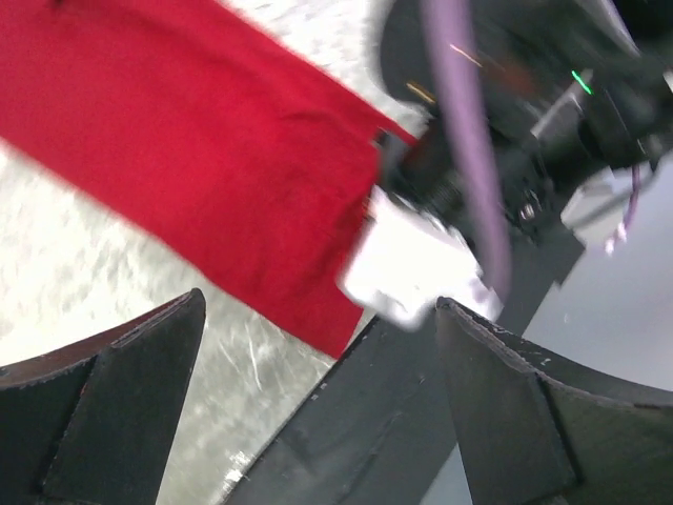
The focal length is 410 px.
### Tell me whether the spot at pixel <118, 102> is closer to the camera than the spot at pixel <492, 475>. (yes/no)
No

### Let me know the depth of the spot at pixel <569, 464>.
64mm

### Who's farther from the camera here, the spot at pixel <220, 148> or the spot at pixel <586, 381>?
The spot at pixel <220, 148>

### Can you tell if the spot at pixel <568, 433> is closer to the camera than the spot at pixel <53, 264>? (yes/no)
Yes

